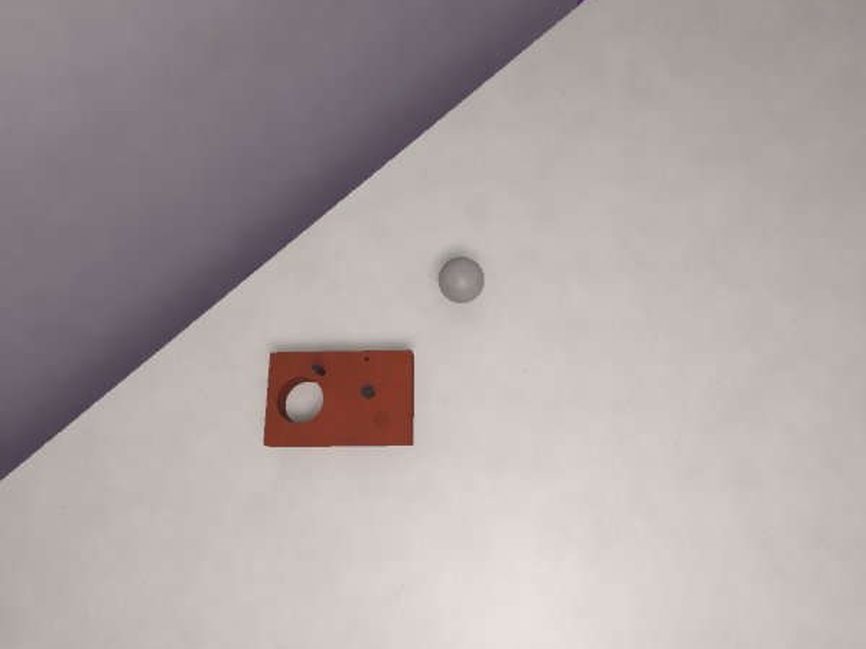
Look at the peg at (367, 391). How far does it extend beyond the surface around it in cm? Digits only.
0.7

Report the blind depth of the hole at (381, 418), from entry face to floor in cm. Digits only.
0.3

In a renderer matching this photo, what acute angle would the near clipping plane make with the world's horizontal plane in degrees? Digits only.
17

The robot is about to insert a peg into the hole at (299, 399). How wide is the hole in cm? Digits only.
5.4

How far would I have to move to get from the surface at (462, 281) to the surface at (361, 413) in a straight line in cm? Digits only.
19.3

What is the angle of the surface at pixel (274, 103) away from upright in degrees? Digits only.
0

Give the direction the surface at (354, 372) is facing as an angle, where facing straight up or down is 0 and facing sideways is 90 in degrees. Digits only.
0

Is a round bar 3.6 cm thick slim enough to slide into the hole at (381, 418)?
nope

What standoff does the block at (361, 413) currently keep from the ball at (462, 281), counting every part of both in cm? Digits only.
7.8

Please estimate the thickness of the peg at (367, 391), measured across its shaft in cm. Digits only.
1.5

